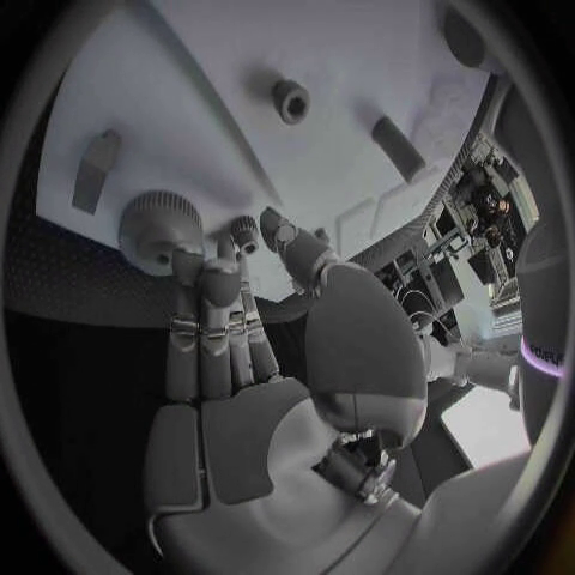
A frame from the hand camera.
The surface at x=231, y=221 has a depth from the camera of 12.2 centimeters.
The surface at x=347, y=253 has a depth from the camera of 28.3 centimeters.
The surface at x=347, y=127 has a depth from the camera of 7.5 centimeters.
The surface at x=159, y=237 has a depth from the camera of 7.6 centimeters.
The surface at x=274, y=131 has a depth from the camera of 6.6 centimeters.
The surface at x=222, y=219 has a depth from the camera of 11.7 centimeters.
